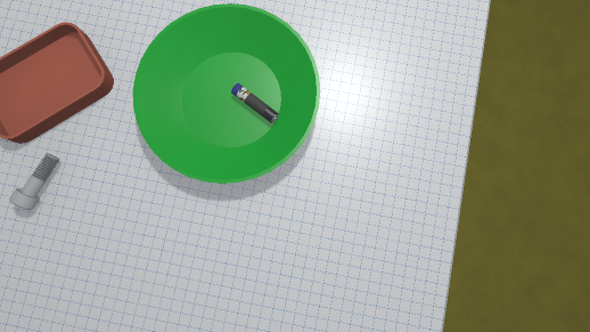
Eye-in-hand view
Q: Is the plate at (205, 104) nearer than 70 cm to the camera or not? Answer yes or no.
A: yes
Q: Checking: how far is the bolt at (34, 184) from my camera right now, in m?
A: 0.337
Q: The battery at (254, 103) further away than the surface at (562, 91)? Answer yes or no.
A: no
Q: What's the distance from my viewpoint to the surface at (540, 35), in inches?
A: 45.0
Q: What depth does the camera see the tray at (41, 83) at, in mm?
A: 365
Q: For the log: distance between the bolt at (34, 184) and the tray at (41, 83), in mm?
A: 92
